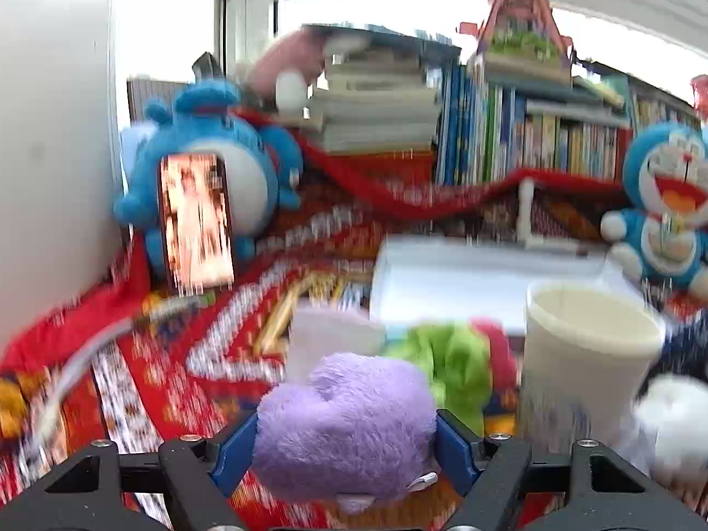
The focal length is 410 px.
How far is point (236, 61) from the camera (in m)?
0.69
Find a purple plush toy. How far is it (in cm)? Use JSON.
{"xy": [348, 437], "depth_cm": 11.9}
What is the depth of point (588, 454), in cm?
8.2
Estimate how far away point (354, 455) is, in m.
0.12
